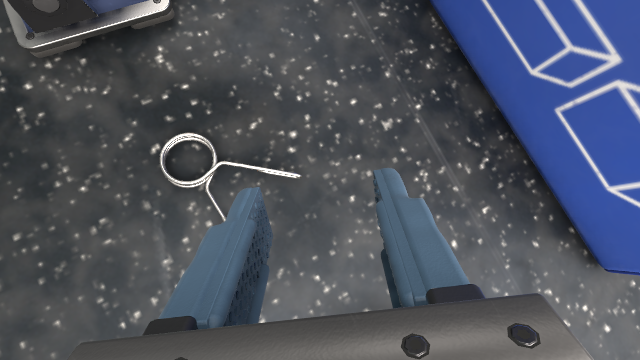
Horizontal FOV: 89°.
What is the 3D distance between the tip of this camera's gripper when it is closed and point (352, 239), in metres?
0.233

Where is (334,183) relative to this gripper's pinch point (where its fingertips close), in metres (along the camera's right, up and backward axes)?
(0.017, 0.007, -0.232)

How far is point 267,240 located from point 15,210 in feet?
1.125

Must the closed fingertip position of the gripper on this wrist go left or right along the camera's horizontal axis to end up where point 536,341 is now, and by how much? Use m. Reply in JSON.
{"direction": "right", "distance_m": 0.035}

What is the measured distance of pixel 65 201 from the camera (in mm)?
343

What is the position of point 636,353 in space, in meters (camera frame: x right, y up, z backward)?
(0.384, -0.211, -0.398)

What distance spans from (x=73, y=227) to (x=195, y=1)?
0.964 feet

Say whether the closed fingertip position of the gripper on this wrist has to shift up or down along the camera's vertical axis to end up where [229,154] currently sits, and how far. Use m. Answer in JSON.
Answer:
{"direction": "up", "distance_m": 0.041}

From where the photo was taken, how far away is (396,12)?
437 millimetres

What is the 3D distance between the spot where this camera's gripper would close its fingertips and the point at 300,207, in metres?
0.223

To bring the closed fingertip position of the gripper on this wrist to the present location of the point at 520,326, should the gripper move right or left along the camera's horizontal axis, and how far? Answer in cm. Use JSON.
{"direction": "right", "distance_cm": 3.4}

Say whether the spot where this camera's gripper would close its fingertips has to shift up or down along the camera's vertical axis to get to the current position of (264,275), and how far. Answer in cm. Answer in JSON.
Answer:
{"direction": "down", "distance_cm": 2.6}

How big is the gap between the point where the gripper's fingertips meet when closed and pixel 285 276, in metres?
0.230

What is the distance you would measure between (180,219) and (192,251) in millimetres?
37

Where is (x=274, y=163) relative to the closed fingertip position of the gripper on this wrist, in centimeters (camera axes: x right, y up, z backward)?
(-5.3, 3.1, -22.6)

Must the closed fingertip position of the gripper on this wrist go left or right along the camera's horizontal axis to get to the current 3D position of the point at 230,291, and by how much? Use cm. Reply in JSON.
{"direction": "left", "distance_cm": 2.6}

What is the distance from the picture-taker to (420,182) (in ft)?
1.310

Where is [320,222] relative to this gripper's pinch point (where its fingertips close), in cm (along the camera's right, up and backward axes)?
(0.0, -3.7, -22.1)

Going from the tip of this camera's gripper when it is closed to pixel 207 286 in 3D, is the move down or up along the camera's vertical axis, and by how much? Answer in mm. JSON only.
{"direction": "down", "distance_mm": 19}

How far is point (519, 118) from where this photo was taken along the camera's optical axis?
0.399 m
